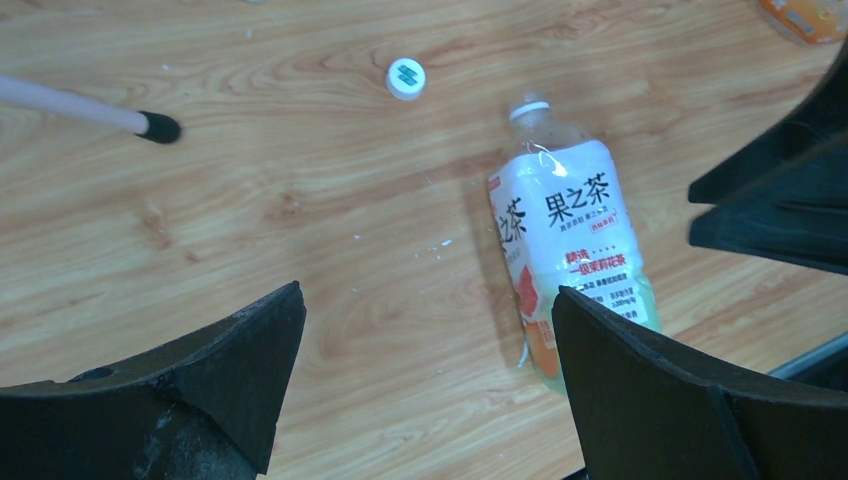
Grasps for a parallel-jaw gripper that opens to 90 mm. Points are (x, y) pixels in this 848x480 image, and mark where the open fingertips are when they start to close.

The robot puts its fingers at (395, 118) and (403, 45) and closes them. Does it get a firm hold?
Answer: Yes

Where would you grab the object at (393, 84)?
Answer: [[375, 70], [434, 95]]

